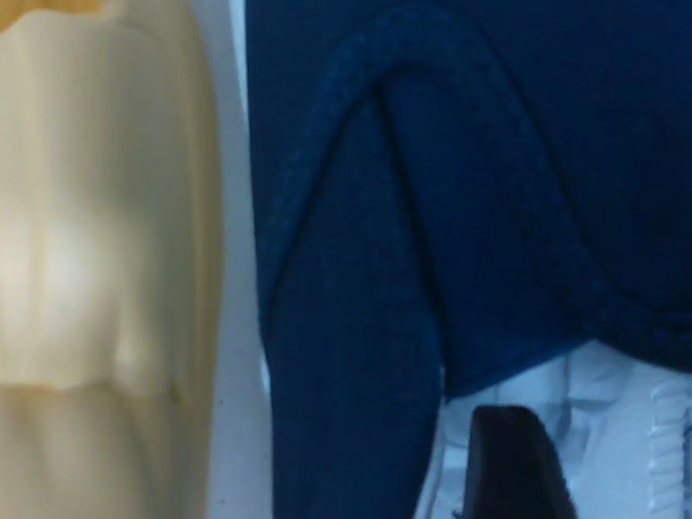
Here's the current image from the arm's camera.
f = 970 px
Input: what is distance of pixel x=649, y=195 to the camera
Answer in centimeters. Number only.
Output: 8.9
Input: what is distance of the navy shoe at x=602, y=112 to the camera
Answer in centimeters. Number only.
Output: 9.2
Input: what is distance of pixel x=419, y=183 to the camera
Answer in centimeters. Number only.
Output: 10.8
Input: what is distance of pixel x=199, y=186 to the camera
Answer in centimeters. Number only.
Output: 14.5
